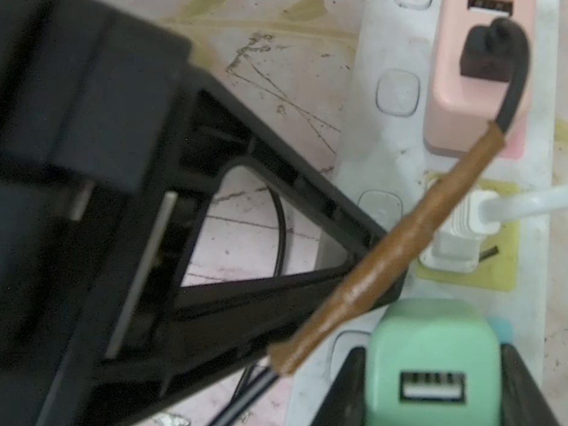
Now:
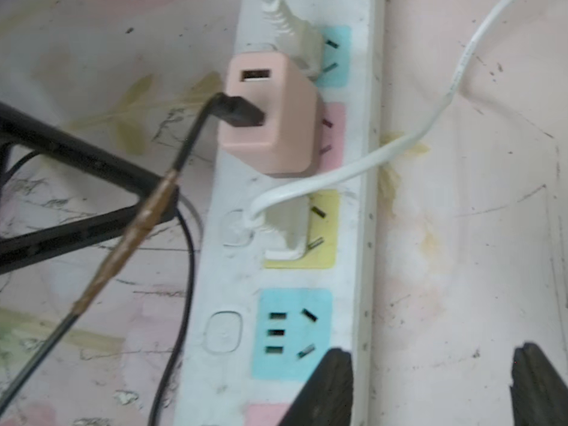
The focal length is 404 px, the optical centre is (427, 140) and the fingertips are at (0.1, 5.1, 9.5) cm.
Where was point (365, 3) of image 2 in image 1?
out of view
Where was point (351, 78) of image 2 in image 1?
[536, 40]
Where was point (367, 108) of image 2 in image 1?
[554, 83]
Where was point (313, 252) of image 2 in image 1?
[485, 266]
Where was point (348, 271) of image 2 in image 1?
[533, 299]
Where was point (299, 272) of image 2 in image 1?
[465, 291]
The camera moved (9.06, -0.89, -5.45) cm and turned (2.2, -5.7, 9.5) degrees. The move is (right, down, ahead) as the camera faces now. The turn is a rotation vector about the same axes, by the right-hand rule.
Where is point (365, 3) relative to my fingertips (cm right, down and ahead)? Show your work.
Match in image 1: out of view, so can't triangulate
Estimated depth ≈ 22.3 cm
Right of the camera ≈ -3.4 cm
Down from the camera ≈ -7.0 cm
Offset = (right, down, depth) - fingertips = (-3.4, -7.0, 22.3) - (0.1, 5.1, 9.5) = (-3.5, -12.1, 12.8) cm
Would the fingertips close on that exact spot? no
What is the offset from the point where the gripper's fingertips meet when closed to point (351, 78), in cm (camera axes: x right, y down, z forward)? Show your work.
Match in image 1: (536, 40)
Lens distortion: small
Without the rotation = (536, 40) rotated by (-2.2, 5.7, -9.5) degrees = (562, 33)
Shift in x = 562 - 351 = 211 px
Pixels from centre = 562 - 427 = 135 px
Depth = (focal length · move right - pixels from centre · move ahead) / shift = (404 · 9.06 - 135 · (-5.45)) / 211 = (3660.24 - (-735.75)) / 211 = 4395.99 / 211 = 20.8 cm
Right of the camera ≈ -3.9 cm
Down from the camera ≈ -3.0 cm
Offset = (right, down, depth) - fingertips = (-3.9, -3.0, 20.8) - (0.1, 5.1, 9.5) = (-4.0, -8.1, 11.3) cm
Would the fingertips close on that exact spot? no
